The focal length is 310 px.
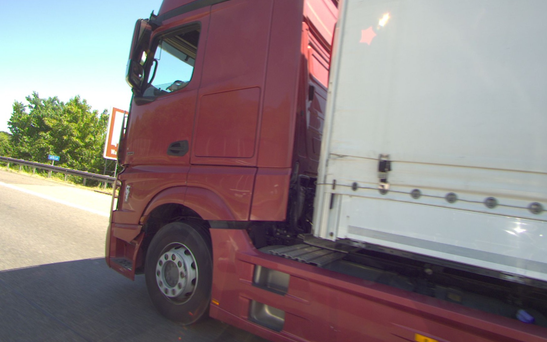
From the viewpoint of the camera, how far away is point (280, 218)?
8.05 feet

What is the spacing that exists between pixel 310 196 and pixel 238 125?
932 millimetres

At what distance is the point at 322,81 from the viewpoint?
93.3 inches

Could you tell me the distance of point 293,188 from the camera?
242cm

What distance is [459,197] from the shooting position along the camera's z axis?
183cm

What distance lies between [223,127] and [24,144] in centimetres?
3576

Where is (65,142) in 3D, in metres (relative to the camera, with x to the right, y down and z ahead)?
(-17.09, -2.27, 25.96)

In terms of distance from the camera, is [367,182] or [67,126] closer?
[367,182]

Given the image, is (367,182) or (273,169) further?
(273,169)

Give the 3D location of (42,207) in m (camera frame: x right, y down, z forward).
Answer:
(-6.31, 0.95, 8.57)

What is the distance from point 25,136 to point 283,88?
123ft

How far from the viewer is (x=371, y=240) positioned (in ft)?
12.4

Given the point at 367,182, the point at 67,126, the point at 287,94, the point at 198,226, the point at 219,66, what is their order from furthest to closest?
the point at 67,126 > the point at 219,66 > the point at 198,226 > the point at 287,94 > the point at 367,182

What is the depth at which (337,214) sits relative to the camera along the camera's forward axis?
2223 millimetres

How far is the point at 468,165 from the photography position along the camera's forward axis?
182cm

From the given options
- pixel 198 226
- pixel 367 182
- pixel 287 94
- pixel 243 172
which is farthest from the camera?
pixel 198 226

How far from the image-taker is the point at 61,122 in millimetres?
25864

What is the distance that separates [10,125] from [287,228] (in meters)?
39.5

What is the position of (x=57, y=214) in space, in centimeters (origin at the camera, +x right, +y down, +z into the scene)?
(-556, 108, 806)

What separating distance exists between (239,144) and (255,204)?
1.71 feet

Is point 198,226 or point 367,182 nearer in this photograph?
point 367,182

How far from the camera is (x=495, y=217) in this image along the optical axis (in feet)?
5.75

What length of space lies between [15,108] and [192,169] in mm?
37695
